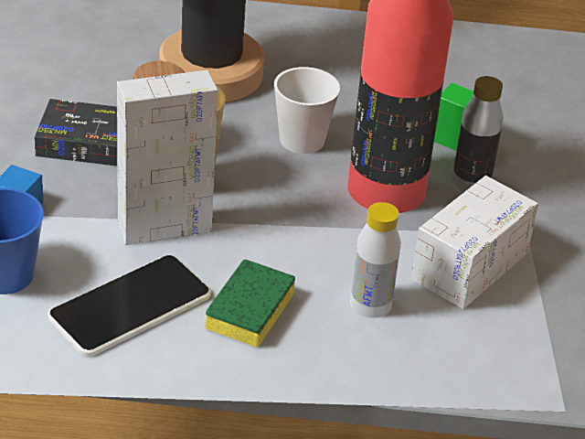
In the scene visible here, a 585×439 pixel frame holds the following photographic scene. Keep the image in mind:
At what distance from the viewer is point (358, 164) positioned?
1.66 m

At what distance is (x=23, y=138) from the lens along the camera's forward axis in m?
1.74

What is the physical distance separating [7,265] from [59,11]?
539 millimetres

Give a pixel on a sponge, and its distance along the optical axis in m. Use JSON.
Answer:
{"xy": [249, 303], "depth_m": 1.517}

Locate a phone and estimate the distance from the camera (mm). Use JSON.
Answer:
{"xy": [128, 305], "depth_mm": 1528}

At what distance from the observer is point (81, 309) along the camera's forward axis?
59.77 inches

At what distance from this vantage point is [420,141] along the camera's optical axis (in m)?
1.63

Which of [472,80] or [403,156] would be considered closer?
[403,156]

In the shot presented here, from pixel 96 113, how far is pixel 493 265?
487 mm

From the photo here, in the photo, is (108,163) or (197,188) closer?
(197,188)

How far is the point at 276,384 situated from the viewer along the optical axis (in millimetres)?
1469

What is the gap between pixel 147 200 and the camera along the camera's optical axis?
1579mm

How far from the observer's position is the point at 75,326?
1.50 metres

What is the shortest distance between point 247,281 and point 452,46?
0.55m

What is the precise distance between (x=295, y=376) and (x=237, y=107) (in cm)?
44.4

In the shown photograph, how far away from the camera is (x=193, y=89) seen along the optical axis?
59.62 inches

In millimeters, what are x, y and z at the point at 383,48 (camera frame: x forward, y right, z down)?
(1554, 92, -173)

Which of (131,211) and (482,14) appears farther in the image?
(482,14)

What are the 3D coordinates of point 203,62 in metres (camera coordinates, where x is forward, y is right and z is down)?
(1.806, -0.105, -0.185)
